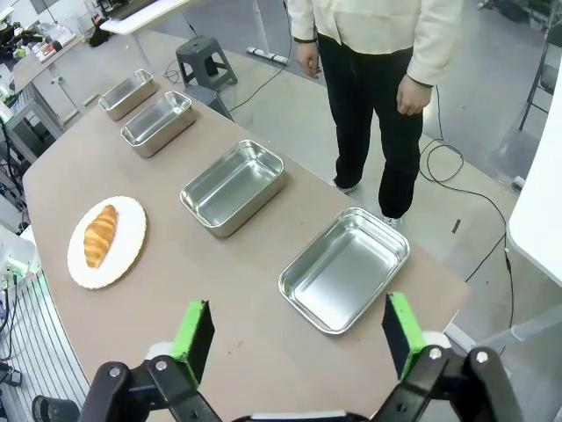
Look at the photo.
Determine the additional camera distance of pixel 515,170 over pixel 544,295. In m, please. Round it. roughly 0.4 m
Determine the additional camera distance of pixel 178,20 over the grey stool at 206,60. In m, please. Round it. roughly 1.3 m
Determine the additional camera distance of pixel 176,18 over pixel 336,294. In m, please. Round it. roughly 3.0 m
